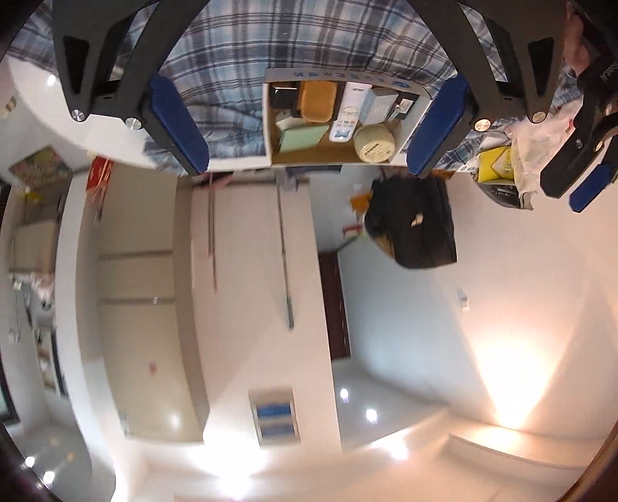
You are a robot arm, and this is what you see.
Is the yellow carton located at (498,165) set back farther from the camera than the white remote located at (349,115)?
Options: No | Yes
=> Yes
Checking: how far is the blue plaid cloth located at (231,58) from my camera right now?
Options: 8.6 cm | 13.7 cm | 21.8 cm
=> 21.8 cm
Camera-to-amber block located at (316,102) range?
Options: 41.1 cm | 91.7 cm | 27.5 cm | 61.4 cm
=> 27.5 cm
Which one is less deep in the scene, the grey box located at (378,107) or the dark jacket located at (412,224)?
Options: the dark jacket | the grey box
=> the grey box
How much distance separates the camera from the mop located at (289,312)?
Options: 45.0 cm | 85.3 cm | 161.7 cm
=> 161.7 cm
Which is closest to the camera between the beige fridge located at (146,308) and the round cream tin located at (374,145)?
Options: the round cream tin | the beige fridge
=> the round cream tin
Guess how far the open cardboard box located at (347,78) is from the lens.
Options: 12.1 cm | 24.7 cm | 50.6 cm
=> 24.7 cm
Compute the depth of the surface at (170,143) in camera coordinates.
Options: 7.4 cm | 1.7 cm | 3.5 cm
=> 7.4 cm
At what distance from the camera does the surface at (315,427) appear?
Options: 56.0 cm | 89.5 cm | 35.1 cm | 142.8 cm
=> 142.8 cm
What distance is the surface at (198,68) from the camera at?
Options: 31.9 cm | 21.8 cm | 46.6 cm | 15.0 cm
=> 21.8 cm
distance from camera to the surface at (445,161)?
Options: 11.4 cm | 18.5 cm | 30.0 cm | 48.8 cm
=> 48.8 cm
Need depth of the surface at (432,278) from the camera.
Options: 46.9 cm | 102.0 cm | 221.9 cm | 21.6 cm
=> 221.9 cm
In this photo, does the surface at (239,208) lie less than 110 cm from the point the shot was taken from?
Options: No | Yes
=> No
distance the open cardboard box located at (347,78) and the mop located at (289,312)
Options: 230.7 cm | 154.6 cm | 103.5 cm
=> 154.6 cm
